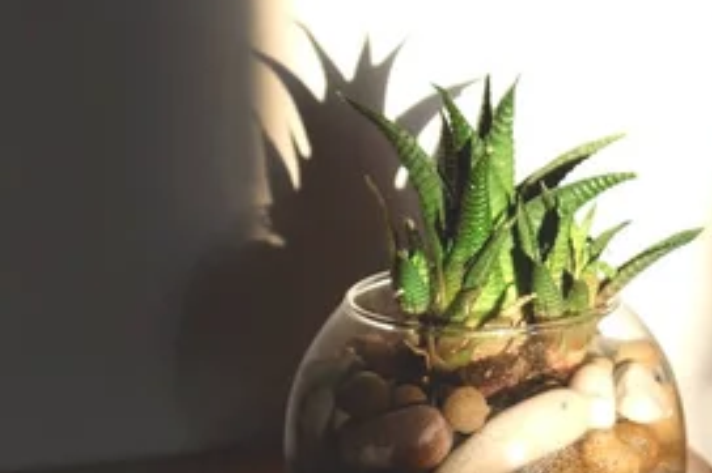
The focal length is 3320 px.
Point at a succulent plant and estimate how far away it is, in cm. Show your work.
Location: (501, 223)
Endpoints: (346, 100), (624, 286)
Apparent span = √((624 - 346)² + (286 - 100)²) = 334 px
True span ≈ 10.2 cm
Distance = focal length × true span / apparent span = 3320 × 10.2 / 334 = 101.4 cm
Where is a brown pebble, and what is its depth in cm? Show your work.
Location: (396, 440)
Endpoints: (338, 445), (451, 435)
Apparent span = √((451 - 338)² + (445 - 435)²) = 113 px
True span ≈ 3.4 cm
Distance = focal length × true span / apparent span = 3320 × 3.4 / 113 = 99.9 cm
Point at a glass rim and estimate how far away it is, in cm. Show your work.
Location: (456, 327)
Endpoints: (344, 304), (616, 309)
Apparent span = √((616 - 344)² + (309 - 304)²) = 272 px
True span ≈ 8.6 cm
Distance = focal length × true span / apparent span = 3320 × 8.6 / 272 = 105.0 cm
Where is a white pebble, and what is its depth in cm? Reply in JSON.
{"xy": [511, 442], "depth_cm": 98.4}
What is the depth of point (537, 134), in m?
1.242
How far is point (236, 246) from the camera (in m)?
1.224
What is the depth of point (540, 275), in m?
1.003
